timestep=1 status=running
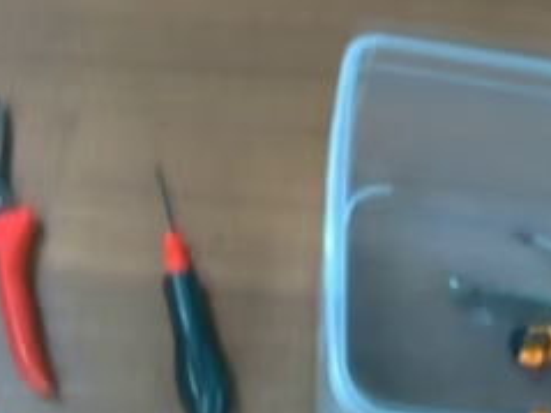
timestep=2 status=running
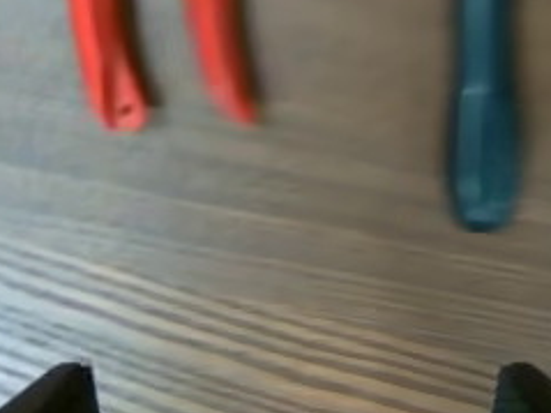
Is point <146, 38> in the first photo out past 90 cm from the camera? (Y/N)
N
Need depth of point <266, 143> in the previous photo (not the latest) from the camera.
~43.1 cm
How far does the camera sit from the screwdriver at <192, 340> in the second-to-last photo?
~34.6 cm
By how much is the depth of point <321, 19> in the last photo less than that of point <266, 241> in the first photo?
18.2 cm
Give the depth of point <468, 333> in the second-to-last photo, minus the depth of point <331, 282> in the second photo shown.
14.9 cm
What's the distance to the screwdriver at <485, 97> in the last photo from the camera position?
~20.1 cm
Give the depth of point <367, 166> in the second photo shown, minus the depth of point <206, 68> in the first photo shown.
-23.0 cm
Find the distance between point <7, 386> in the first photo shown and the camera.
~34.3 cm
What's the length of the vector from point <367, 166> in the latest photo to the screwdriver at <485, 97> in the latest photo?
~4.2 cm
